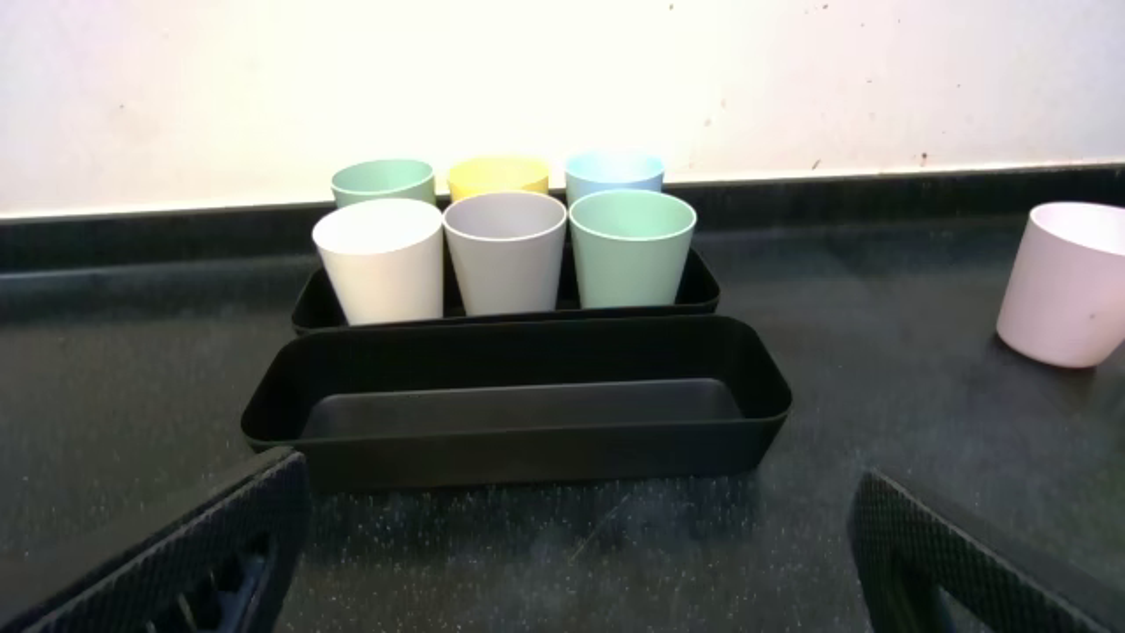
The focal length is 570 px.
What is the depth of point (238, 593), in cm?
8.3
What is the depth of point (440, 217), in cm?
34.9
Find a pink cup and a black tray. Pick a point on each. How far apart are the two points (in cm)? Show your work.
Pink cup: pixel (1067, 280), depth ≈ 32.9 cm
Black tray: pixel (317, 301), depth ≈ 38.1 cm
Gap across the image ≈ 45.8 cm
Depth gap = 38.1 − 32.9 = 5.2 cm
Straight-line distance = √(gap across the image² + depth gap²) = √(45.8² + 5.2²) = 46.1 cm
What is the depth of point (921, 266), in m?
0.49
